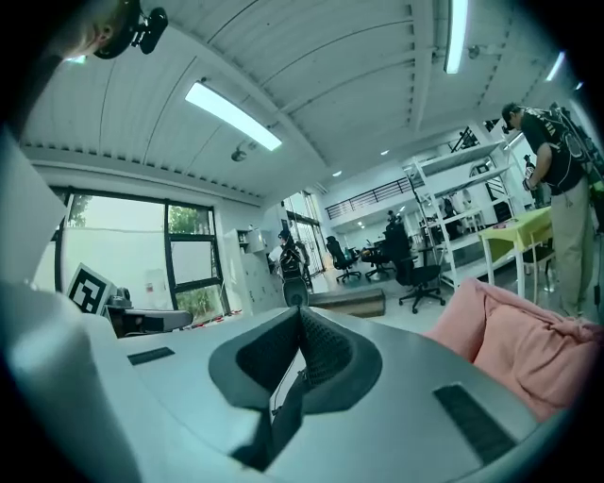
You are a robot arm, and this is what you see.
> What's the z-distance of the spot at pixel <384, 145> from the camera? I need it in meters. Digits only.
2.24
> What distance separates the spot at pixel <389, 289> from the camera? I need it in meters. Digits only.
2.24
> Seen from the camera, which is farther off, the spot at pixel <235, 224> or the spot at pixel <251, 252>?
spot at pixel <235, 224>
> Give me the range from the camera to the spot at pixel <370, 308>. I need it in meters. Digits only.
1.91
